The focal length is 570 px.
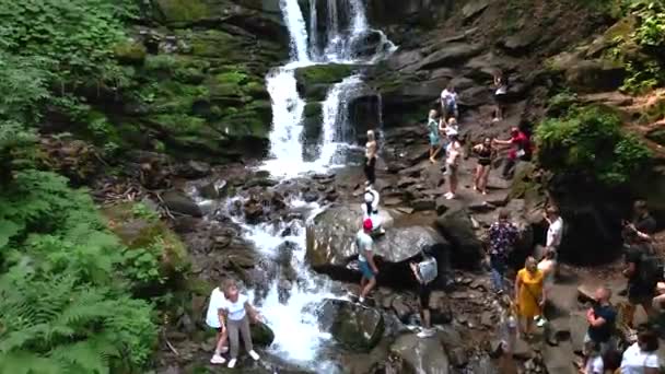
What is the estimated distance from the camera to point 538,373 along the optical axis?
9.33 meters

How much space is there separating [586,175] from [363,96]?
31.5 feet

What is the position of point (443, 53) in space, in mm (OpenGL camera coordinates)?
(4089, 4935, -21062)

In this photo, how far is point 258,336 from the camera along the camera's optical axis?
10.3 m

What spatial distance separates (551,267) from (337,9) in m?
18.1

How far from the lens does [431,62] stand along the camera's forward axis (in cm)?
2094

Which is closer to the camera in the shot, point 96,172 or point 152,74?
point 96,172

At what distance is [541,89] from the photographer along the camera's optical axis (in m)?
17.0

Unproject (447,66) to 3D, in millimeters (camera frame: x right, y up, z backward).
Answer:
(4184, 4382, -20734)

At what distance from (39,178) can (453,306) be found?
8129 millimetres

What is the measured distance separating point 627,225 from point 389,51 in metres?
16.2

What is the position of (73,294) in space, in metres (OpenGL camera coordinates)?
(-2.91, -1.21, -6.44)

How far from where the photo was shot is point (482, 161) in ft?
45.6

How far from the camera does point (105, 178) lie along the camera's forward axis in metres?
15.1

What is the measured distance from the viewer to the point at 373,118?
65.8 ft

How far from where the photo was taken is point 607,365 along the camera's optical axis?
26.7ft

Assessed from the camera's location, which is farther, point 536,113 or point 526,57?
point 526,57

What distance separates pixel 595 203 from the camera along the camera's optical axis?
39.2 ft

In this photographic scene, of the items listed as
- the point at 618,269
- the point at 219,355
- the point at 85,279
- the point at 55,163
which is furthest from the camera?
the point at 55,163

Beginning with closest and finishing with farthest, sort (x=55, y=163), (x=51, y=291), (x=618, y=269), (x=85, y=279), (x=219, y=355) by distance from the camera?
1. (x=51, y=291)
2. (x=85, y=279)
3. (x=219, y=355)
4. (x=618, y=269)
5. (x=55, y=163)

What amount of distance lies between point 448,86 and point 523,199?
21.7 feet

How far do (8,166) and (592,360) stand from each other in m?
9.30

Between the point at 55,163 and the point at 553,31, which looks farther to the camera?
the point at 553,31
